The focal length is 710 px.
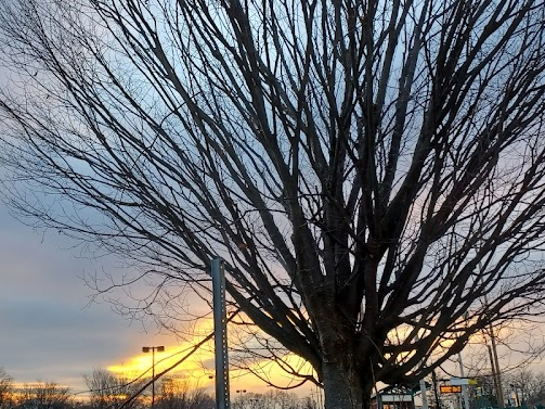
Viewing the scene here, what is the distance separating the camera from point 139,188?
4.97 metres

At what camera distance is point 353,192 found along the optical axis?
459 cm

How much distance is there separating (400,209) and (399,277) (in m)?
0.44

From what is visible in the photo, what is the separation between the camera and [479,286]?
470 centimetres

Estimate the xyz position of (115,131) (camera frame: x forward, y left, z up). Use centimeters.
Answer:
(503, 114, 53)

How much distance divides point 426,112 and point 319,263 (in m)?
1.15

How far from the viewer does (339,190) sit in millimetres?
4508

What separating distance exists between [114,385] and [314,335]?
1356 mm

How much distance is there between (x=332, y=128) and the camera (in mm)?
4429

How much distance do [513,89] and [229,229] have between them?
6.46ft

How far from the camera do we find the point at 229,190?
15.9 ft

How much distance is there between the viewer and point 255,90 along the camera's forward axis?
4506 millimetres

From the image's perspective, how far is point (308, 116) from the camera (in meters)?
4.37

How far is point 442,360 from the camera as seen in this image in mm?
4838

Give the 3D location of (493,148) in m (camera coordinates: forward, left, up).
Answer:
(4.37, -1.31, 0.35)

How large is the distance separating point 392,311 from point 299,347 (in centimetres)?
70

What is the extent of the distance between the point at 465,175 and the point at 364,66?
897mm

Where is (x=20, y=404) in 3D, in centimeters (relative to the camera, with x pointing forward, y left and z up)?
(8005, 2864, -2249)
